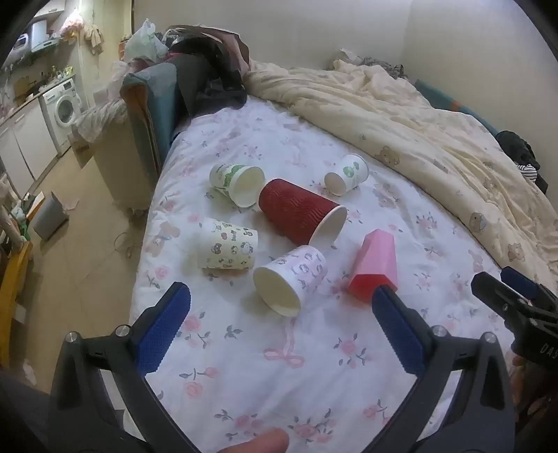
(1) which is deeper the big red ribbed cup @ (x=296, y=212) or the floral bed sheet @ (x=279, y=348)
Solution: the big red ribbed cup
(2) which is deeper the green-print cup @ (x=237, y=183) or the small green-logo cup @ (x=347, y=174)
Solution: the small green-logo cup
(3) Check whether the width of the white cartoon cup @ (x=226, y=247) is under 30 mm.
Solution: no
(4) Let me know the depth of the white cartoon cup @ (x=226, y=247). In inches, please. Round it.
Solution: 10 in
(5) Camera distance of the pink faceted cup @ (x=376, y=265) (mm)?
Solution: 249 mm
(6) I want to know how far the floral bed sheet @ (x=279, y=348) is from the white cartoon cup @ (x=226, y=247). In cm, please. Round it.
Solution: 14 cm
